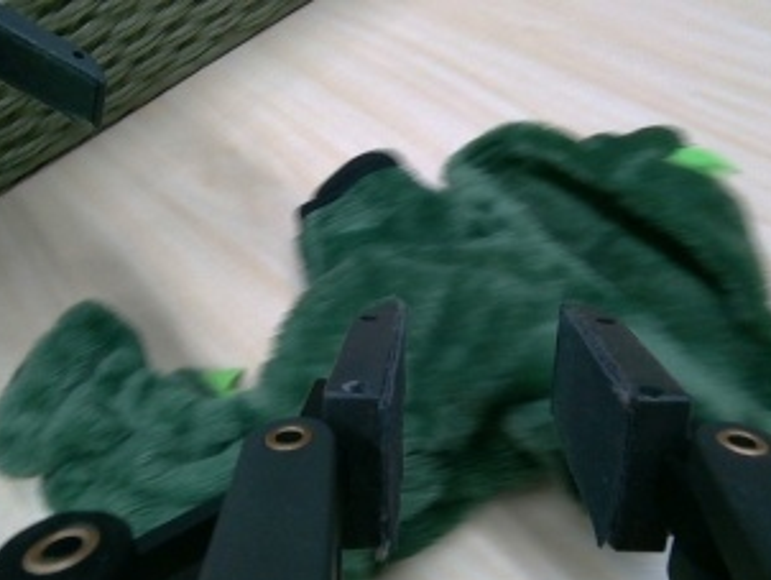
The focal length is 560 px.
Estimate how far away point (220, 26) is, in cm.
31.9
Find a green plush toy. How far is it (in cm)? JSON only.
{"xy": [596, 223], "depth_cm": 21.5}
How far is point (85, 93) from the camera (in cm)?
17.9
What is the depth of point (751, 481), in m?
0.06
